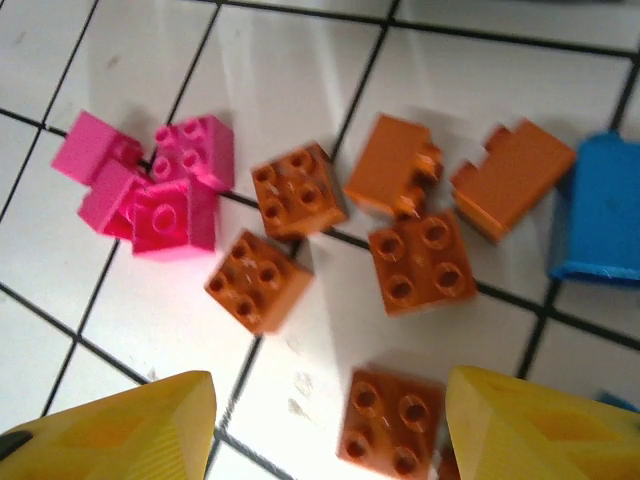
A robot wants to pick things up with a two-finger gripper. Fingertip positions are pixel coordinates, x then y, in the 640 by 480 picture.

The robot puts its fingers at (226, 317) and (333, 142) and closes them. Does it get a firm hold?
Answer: Yes

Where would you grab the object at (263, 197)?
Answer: [[237, 326], [350, 151]]

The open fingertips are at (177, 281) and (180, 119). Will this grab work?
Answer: Yes

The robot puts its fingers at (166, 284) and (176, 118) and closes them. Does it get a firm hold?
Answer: Yes

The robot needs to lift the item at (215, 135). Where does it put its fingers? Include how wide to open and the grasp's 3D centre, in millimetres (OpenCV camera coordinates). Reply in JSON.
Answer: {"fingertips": [[137, 271], [209, 105]], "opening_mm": 90, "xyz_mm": [-73, -28, 196]}

